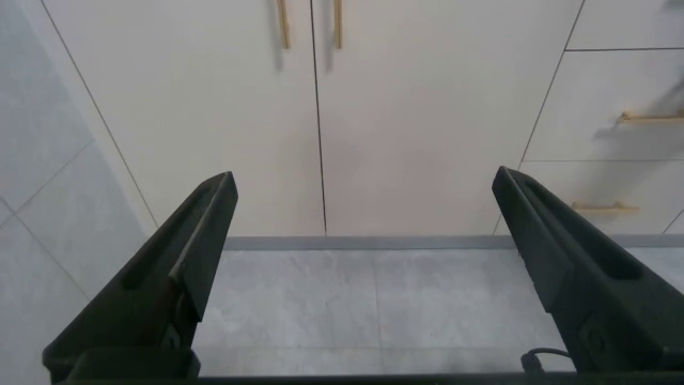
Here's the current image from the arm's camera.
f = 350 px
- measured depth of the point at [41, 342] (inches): 21.2
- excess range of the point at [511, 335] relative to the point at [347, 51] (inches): 9.0
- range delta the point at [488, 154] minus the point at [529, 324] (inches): -4.3
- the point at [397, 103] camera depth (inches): 24.8
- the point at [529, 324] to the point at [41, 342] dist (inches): 38.3
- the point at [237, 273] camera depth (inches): 36.3
